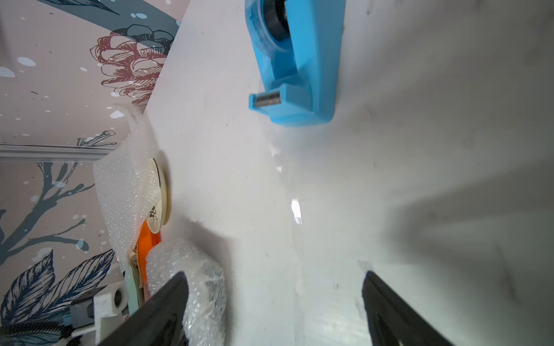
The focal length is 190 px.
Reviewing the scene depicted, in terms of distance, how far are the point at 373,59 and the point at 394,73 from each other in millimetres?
16

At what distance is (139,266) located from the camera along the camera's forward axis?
51.3 cm

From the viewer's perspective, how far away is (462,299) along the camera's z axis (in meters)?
0.09

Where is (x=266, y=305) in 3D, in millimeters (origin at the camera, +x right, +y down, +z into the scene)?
(-8, 120, 187)

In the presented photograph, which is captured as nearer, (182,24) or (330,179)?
(330,179)

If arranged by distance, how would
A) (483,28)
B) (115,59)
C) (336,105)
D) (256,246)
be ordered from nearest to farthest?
(483,28), (336,105), (256,246), (115,59)

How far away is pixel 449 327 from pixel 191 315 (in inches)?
8.63

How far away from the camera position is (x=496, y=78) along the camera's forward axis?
0.271 feet

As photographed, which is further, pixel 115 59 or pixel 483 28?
pixel 115 59

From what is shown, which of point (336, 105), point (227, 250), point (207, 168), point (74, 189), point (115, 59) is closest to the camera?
point (336, 105)

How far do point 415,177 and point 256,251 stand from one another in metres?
0.15

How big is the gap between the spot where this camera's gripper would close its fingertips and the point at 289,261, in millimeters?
74

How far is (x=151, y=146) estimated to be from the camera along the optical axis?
0.48m

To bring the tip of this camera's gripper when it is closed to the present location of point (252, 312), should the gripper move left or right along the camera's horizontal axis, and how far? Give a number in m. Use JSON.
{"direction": "left", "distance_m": 0.024}

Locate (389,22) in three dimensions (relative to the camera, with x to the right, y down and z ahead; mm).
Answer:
(65, -79, 110)

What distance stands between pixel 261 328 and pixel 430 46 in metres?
0.24

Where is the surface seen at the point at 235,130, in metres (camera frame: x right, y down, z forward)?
(-0.044, -0.043, 0.219)

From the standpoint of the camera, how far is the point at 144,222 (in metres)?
0.49

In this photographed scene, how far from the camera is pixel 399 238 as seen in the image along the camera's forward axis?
0.11m

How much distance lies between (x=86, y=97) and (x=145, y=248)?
1.270 feet

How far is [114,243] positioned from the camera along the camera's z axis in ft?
1.75

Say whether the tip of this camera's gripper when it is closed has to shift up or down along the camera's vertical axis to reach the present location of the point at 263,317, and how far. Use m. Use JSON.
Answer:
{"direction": "down", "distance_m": 0.083}

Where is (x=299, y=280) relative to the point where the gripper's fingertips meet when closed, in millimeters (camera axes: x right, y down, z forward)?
(19, 32, 63)

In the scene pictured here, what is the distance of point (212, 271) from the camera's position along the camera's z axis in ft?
0.72

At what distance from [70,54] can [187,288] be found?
0.53 meters

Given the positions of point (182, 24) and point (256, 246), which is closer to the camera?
point (256, 246)

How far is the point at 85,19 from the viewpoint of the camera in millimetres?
331
